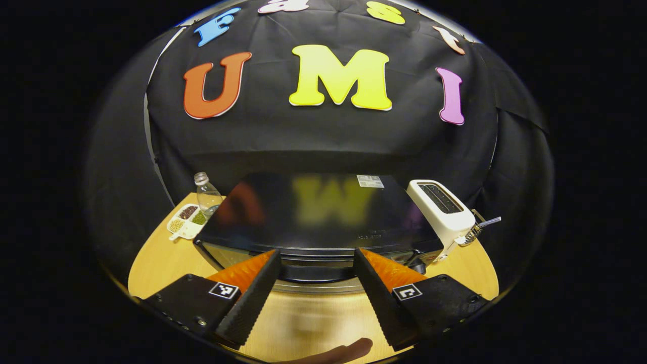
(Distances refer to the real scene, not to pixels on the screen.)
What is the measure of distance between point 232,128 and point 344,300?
0.614 meters

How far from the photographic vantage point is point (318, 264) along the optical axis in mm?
143

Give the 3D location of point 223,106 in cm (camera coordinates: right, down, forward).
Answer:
(-33.3, -30.3, 41.1)

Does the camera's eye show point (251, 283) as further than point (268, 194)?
No

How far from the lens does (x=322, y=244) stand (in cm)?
15.4

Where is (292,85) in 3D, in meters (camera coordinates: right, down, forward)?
(-0.091, -0.353, 0.408)

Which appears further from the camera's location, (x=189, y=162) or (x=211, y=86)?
(x=189, y=162)

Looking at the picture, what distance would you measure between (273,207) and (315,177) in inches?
4.29

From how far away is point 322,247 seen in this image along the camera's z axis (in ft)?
0.492

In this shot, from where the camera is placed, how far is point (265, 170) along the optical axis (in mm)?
526

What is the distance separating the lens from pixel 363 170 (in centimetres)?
54.1

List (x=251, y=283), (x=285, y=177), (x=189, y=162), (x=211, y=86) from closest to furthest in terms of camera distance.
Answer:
(x=251, y=283) → (x=285, y=177) → (x=211, y=86) → (x=189, y=162)

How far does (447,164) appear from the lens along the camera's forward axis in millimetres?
514

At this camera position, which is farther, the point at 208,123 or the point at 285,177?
the point at 208,123

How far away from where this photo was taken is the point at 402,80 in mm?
392

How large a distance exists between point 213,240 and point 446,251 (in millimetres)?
403

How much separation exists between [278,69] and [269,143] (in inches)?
11.50

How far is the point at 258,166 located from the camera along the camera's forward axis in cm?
51.9

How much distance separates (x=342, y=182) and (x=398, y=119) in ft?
1.242

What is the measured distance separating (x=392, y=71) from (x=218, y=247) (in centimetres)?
68.1

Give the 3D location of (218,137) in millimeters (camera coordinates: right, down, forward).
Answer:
(-362, -190, 459)

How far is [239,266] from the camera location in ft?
0.326

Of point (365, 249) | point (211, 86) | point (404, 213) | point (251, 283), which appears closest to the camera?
point (251, 283)
